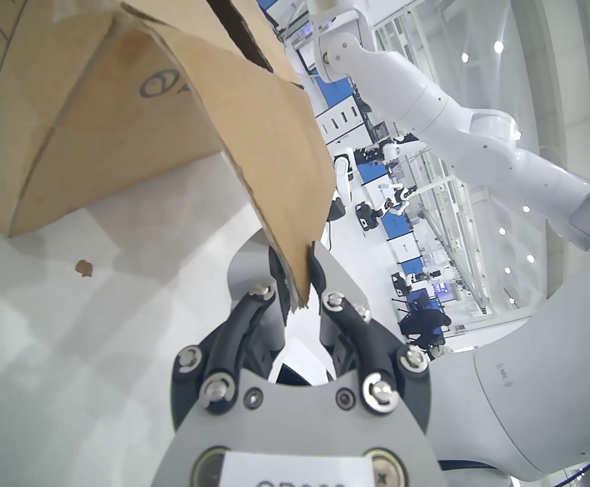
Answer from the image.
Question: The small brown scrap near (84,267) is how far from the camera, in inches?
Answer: about 6.5 in

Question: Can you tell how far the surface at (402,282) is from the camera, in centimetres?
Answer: about 635.4 cm

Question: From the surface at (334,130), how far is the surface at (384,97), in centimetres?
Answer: about 280.7 cm

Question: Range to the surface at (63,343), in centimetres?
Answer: about 14.1 cm

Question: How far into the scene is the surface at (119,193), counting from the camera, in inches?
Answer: about 8.1 in

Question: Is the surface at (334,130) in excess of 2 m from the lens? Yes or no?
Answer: yes

